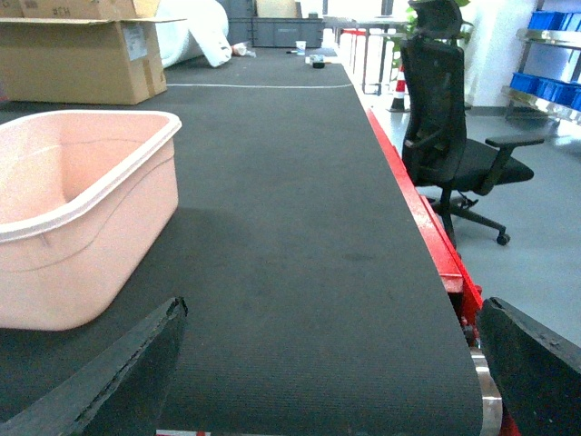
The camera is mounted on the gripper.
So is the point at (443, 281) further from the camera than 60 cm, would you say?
nope
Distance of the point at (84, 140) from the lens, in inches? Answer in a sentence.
In camera coordinates, the point at (84, 140) has a depth of 21.6 in.
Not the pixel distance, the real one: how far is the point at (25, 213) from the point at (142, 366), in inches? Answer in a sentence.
The distance from the point at (25, 213) to the point at (142, 366) is 21.6 in.
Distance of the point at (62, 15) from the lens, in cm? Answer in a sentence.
The estimated depth of the point at (62, 15) from the camera is 109.3 cm.
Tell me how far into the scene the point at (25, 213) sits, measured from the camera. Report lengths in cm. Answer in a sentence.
Along the camera's viewing axis, the point at (25, 213) is 50.6 cm out.
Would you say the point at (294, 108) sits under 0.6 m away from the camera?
nope
